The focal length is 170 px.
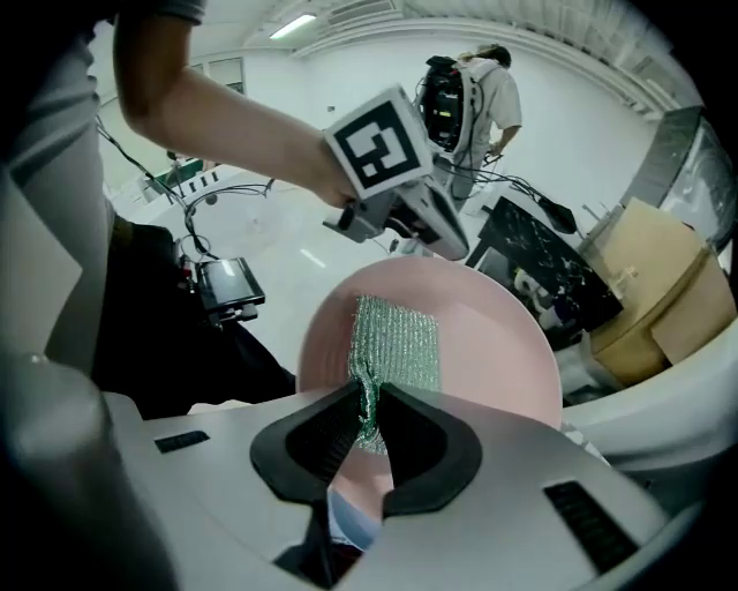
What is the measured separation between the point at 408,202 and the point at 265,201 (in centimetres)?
236.2

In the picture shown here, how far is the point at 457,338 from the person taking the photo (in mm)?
186

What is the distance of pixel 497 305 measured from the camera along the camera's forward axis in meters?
0.187

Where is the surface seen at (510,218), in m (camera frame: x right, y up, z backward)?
(0.385, 0.217, -0.380)

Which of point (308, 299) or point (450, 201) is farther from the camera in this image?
point (308, 299)

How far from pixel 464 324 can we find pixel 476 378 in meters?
0.063

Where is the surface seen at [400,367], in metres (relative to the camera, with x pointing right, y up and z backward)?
(0.023, -0.053, -0.126)

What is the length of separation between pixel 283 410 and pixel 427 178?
0.239 metres

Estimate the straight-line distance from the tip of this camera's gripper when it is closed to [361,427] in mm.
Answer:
35

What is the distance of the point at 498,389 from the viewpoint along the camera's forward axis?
0.514ft

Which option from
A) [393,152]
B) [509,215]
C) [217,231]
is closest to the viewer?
[393,152]

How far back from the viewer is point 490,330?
18.4 centimetres

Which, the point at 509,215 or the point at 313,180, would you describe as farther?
the point at 509,215

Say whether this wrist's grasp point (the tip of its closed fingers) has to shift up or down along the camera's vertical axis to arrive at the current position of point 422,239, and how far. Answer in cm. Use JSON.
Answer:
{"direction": "up", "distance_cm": 11.6}

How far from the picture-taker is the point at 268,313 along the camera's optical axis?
1100mm

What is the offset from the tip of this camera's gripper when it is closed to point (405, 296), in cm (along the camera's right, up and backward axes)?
(4.9, 5.5, -9.9)

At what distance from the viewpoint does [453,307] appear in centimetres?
20.3

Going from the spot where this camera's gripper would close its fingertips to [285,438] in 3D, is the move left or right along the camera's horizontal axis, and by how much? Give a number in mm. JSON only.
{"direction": "left", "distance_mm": 24}

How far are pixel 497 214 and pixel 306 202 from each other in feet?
6.532

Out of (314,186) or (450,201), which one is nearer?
(314,186)

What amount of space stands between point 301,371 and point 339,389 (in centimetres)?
3.9

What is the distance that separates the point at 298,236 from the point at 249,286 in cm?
146.3

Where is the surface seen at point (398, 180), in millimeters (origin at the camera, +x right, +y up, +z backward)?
(22, 90, -118)

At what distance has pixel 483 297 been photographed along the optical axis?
0.195m

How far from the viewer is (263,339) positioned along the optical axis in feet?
3.312

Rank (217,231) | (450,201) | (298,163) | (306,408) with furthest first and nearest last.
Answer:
(217,231)
(450,201)
(298,163)
(306,408)

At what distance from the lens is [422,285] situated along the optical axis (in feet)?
0.679
